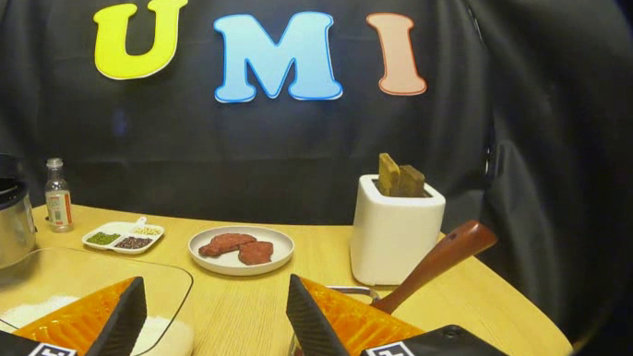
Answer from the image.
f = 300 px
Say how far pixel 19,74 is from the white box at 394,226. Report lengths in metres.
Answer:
approx. 1.159 metres
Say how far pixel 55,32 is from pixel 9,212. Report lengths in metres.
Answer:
approx. 0.795 metres
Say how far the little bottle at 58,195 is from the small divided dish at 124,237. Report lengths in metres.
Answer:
approx. 0.196 metres
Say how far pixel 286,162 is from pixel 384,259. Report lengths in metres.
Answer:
approx. 0.443 metres
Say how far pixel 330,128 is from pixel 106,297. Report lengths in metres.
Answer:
approx. 0.741 metres
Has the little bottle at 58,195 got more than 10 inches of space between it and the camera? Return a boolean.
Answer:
true
